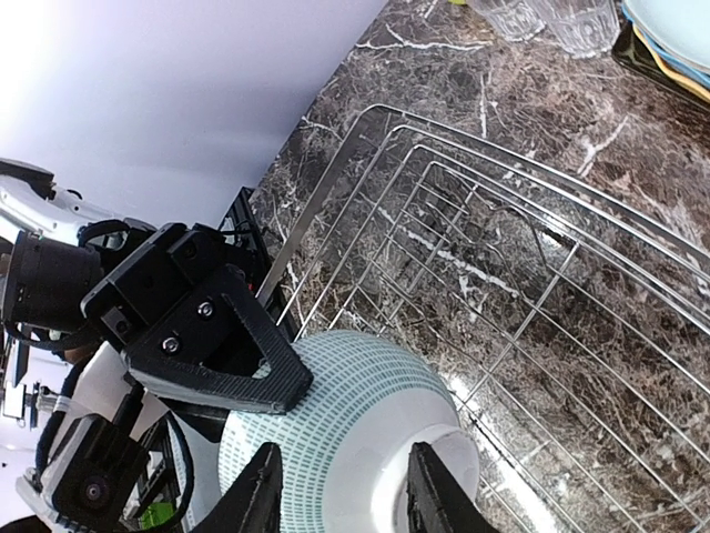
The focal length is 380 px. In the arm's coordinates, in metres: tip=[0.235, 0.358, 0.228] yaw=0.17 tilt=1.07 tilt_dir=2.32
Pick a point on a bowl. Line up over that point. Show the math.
Bowl: pixel (336, 439)
Where the gripper would land: (557, 415)
Gap right in the image ~ -0.013 m
Gap up in the image ~ 0.005 m (as if seen from straight overhead; perspective puts the point's pixel below the landing spot)
Image right, in the arm's axes = (cos(yaw), sin(yaw)) = (cos(0.17), sin(0.17)) = (0.986, 0.169)
Image up, in the arm's axes = (-sin(yaw), cos(yaw)) = (-0.169, 0.986)
Move = gap right * image right + gap up * image up = -0.013 * (0.986, 0.169) + 0.005 * (-0.169, 0.986) = (-0.014, 0.003) m
Goal = tip + move = (0.235, 0.358) + (-0.014, 0.003) = (0.221, 0.361) m
Distance to move = sqrt((-0.014)**2 + 0.003**2) = 0.014 m
Lined up before moving (within 0.02 m)? 0.014 < 0.02, so yes
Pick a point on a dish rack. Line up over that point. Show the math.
Dish rack: pixel (556, 305)
Where the gripper would land: (557, 415)
Gap right in the image ~ 0.008 m
Gap up in the image ~ 0.083 m
Image right, in the arm's axes = (cos(yaw), sin(yaw)) = (cos(0.17), sin(0.17)) = (0.986, 0.169)
Image up, in the arm's axes = (-sin(yaw), cos(yaw)) = (-0.169, 0.986)
Move = gap right * image right + gap up * image up = 0.008 * (0.986, 0.169) + 0.083 * (-0.169, 0.986) = (-0.006, 0.083) m
Goal = tip + move = (0.235, 0.358) + (-0.006, 0.083) = (0.229, 0.441) m
Distance to move = sqrt((-0.006)**2 + 0.083**2) = 0.083 m
Lined up before moving (within 0.02 m)? 0.083 >= 0.02, so no
